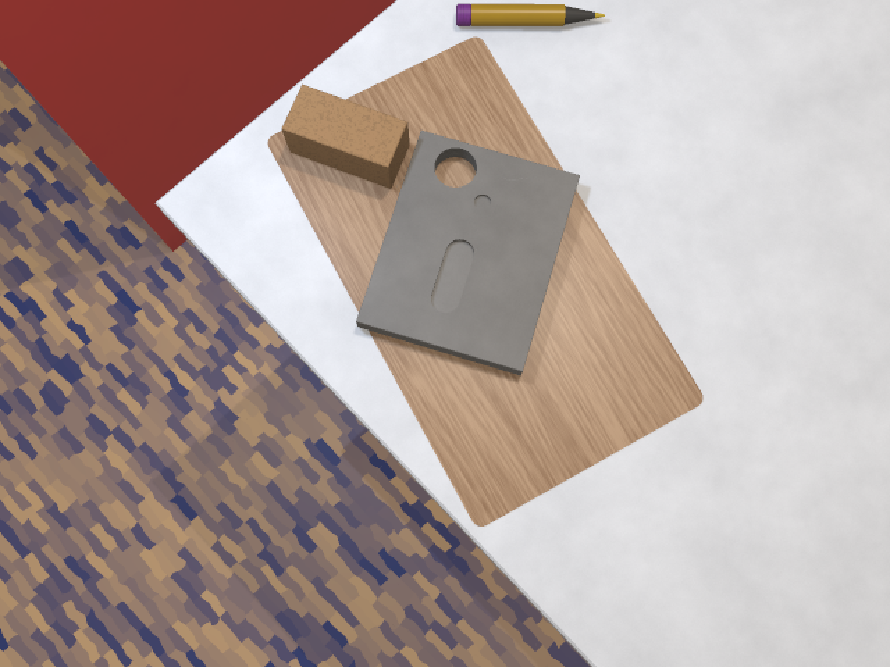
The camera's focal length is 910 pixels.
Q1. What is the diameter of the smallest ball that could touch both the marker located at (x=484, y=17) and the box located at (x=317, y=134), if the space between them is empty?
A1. 0.11 metres.

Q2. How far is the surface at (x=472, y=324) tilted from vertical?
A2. 90 degrees.

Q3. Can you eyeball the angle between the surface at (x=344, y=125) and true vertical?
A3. 90 degrees.

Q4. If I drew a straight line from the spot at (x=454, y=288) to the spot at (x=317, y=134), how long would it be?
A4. 0.16 metres.

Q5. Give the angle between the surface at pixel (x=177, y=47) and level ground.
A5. 90 degrees.

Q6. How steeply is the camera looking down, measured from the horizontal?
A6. 77 degrees.

